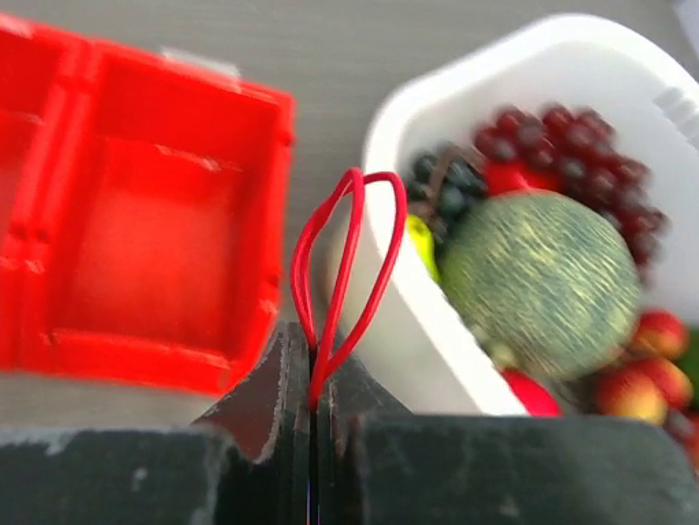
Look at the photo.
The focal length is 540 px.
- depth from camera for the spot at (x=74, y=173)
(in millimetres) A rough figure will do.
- about 272 millimetres
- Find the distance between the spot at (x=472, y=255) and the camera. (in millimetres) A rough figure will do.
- about 328 millimetres
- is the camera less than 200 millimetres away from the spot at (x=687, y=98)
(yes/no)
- no
